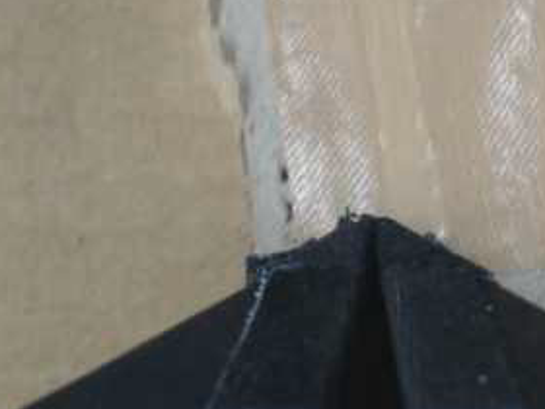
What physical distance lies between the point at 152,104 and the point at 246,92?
0.043 feet

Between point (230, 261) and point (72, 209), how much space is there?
22 mm

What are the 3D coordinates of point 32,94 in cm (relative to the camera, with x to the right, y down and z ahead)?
(-3.3, -1.5, 17.9)

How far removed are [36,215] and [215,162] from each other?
0.03m

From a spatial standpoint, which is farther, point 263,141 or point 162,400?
point 263,141

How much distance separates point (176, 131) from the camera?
0.17m

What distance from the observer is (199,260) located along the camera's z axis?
16.7 centimetres

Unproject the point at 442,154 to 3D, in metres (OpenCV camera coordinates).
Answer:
(0.024, -0.007, 0.174)

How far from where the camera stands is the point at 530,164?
173 mm

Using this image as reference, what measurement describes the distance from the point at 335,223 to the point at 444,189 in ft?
0.05

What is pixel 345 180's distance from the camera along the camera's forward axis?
0.564 ft

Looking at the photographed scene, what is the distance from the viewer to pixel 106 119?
176 mm

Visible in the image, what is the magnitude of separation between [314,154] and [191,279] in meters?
0.03

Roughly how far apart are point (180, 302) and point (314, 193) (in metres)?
0.02

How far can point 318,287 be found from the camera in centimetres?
12.6

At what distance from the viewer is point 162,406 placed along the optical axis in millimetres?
102

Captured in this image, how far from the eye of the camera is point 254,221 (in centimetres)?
16.9

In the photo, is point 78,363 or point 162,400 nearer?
point 162,400

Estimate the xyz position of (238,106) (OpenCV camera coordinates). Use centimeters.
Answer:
(-0.5, -1.4, 17.7)

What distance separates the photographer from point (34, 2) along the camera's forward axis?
18.6 centimetres
